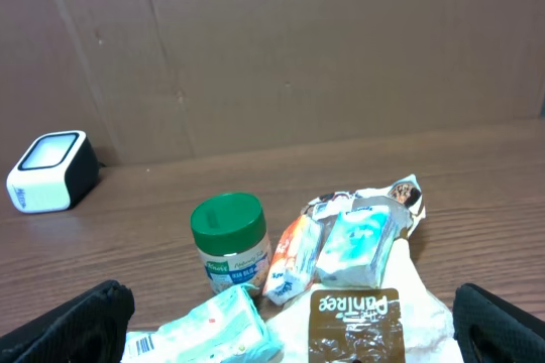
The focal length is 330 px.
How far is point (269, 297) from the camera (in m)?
0.290
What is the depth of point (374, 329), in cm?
23.5
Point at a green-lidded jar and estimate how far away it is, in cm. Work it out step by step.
Location: (227, 218)
Edges: (222, 195), (240, 282)
Size in the image = sqrt((240 - 222)**2 + (282 - 195)**2) = 89 px
Actual size ~ 8.2 cm
Distance = focal length * actual size / size in the image = 330 * 8.2 / 89 = 30.4 cm
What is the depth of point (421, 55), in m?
0.561
